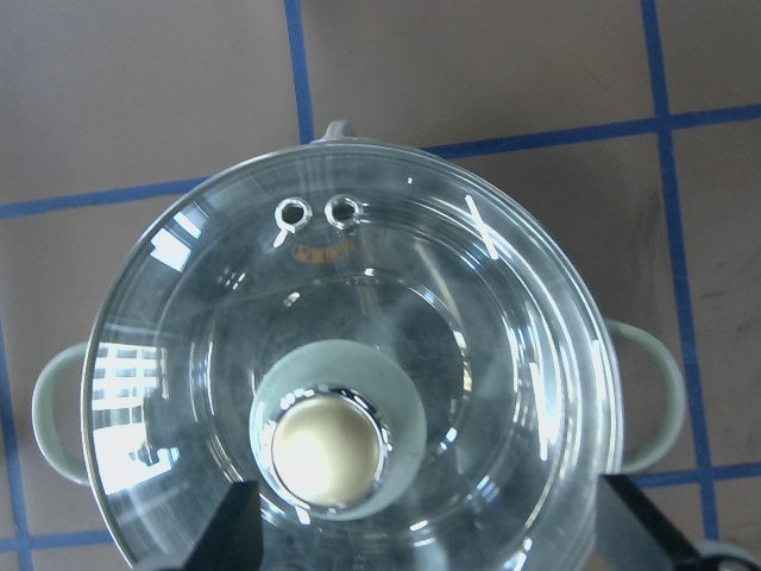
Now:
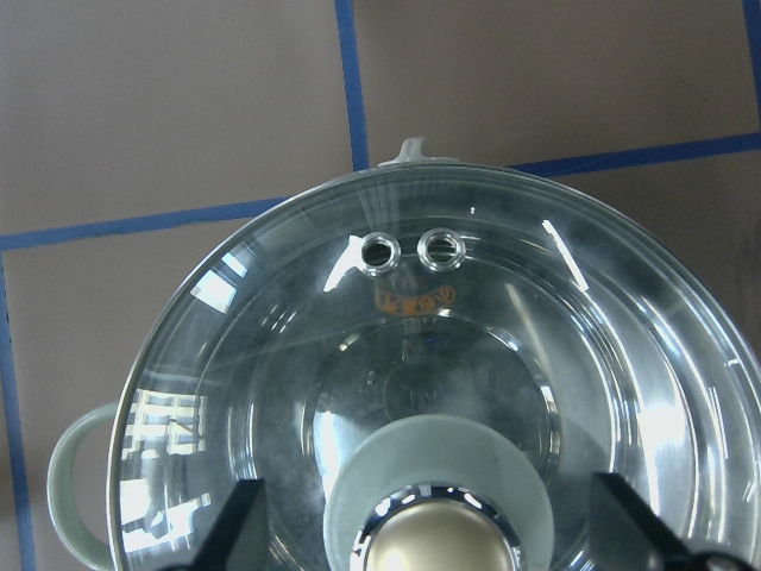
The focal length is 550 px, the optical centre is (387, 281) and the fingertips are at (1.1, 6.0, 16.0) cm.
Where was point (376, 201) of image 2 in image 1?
[296, 173]
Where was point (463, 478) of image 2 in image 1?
[353, 383]
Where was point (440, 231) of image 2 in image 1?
[343, 196]
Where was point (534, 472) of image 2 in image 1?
[412, 386]
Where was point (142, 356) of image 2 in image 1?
[103, 309]
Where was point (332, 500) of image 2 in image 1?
[255, 404]
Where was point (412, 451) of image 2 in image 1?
[313, 361]
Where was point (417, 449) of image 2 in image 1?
[320, 362]
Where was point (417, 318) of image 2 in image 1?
[350, 277]
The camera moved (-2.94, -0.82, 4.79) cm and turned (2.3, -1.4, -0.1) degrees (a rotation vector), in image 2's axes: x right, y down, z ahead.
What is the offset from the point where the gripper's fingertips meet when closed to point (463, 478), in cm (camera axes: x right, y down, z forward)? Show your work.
Same point in image 1: (353, 383)
Lens distortion: small
Without the rotation = (353, 383) rotated by (-2.3, 1.4, 0.1) degrees = (366, 406)
Parallax in x = 366 - 463 = -97 px
Pixels from centre = 366 - 387 = -21 px
Depth = (focal length * move right - pixels from centre * move ahead) / parallax = (550 * (-2.94) - (-21) * 4.79) / (-97) = (-1617 - (-100.59)) / (-97) = -1516.41 / (-97) = 15.6 cm
Right of the camera = (x - centre x) * depth / focal length = (463 - 387) * 15.6 / 550 = 2.2 cm
Down from the camera = (y - centre y) * depth / focal length = (478 - 281) * 15.6 / 550 = 5.6 cm
From the fingertips = (right, down, depth) - fingertips = (2.2, 5.6, 15.6) - (1.1, 6.0, 16.0) = (1.1, -0.4, -0.4) cm
Between the fingers? yes
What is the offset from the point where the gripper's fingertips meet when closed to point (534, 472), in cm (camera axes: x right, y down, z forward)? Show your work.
Same point in image 1: (412, 386)
Lens distortion: small
Without the rotation = (412, 386) rotated by (-2.3, 1.4, 0.1) degrees = (426, 409)
Parallax in x = 426 - 534 = -108 px
Pixels from centre = 426 - 387 = 39 px
Depth = (focal length * move right - pixels from centre * move ahead) / parallax = (550 * (-2.94) - 39 * 4.79) / (-108) = (-1617 - 186.81) / (-108) = -1803.81 / (-108) = 16.7 cm
Right of the camera = (x - centre x) * depth / focal length = (534 - 387) * 16.7 / 550 = 4.5 cm
Down from the camera = (y - centre y) * depth / focal length = (472 - 281) * 16.7 / 550 = 5.8 cm
From the fingertips = (right, down, depth) - fingertips = (4.5, 5.8, 16.7) - (1.1, 6.0, 16.0) = (3.4, -0.2, 0.7) cm
Between the fingers? maybe
